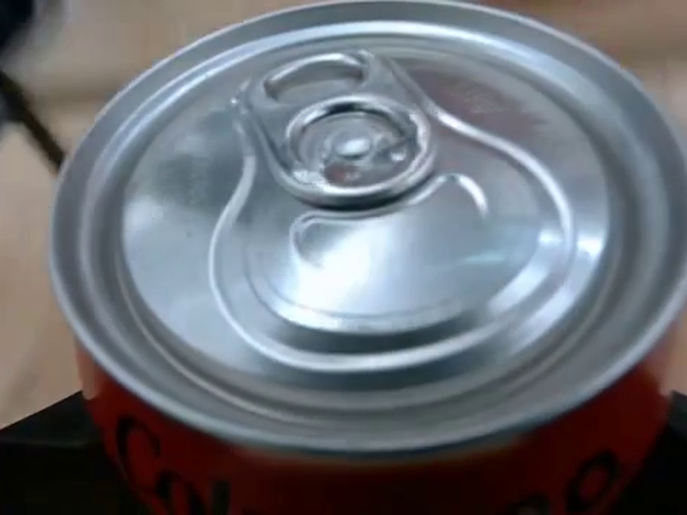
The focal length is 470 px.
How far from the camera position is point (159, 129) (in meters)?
0.085

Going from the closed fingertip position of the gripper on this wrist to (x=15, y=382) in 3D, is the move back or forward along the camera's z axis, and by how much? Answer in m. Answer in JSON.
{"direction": "forward", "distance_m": 0.129}

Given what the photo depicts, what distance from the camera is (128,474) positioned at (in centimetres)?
6.3

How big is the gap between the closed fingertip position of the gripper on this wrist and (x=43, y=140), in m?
0.133

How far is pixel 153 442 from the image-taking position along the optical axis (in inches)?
2.33

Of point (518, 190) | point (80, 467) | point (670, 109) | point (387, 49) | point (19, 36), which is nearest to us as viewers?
point (80, 467)

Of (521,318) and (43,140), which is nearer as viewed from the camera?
(521,318)

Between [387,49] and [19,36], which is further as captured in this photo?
[19,36]

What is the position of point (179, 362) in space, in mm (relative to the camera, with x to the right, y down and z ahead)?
(-23, 15, 63)

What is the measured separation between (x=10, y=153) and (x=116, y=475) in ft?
1.336

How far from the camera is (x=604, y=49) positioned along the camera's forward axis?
1.147 ft

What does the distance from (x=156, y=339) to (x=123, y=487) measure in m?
0.021

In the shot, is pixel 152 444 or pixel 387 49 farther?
pixel 387 49

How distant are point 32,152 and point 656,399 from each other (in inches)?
17.10

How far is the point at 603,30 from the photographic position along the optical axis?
36.4 cm

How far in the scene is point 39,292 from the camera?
275 mm

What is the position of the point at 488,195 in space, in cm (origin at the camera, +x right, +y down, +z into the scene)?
(2.3, -1.0, 7.4)

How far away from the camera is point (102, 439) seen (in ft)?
0.194

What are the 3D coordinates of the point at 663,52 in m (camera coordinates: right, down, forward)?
(0.228, -0.147, 0.339)

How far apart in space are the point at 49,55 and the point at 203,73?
46.2 centimetres

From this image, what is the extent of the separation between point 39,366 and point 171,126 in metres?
0.224

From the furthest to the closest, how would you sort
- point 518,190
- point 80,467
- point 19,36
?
point 19,36 > point 518,190 > point 80,467

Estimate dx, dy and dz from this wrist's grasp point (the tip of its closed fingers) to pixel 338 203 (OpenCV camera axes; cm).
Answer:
(-0.6, -2.7, -3.6)

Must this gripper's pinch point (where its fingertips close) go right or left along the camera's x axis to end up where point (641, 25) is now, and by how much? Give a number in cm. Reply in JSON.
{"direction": "right", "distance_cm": 22.3}

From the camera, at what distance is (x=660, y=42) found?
0.346m

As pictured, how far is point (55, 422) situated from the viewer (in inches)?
2.33
